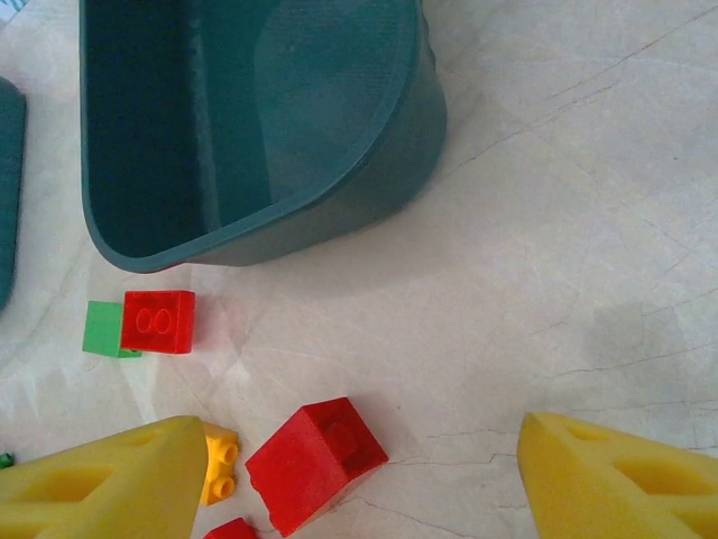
In the wrist camera image, what side-to-side and up-down translation aligns the tool tip with the red brick at column 318, row 460?
[a] left by 0.01 meters, down by 0.06 meters
[b] left by 0.01 meters, up by 0.06 meters

a

What's the along-axis gap between the gripper tips and the red brick at column 318, row 460 (metres)? Roughly is fine.

0.04 meters

